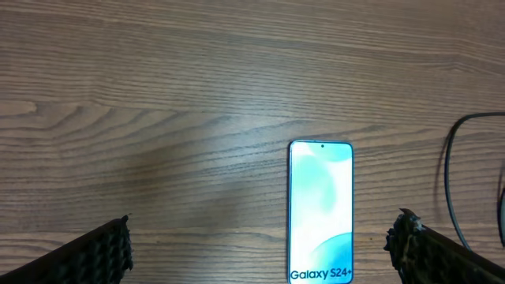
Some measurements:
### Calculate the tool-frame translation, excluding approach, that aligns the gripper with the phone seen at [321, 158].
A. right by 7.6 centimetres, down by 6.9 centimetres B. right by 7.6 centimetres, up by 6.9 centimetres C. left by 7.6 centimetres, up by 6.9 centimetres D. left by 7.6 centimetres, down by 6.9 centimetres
A

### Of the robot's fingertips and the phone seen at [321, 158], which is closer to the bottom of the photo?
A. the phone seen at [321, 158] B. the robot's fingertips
B

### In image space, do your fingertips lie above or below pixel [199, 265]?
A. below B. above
B

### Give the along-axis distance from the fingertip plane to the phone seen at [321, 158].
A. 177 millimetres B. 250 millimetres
A

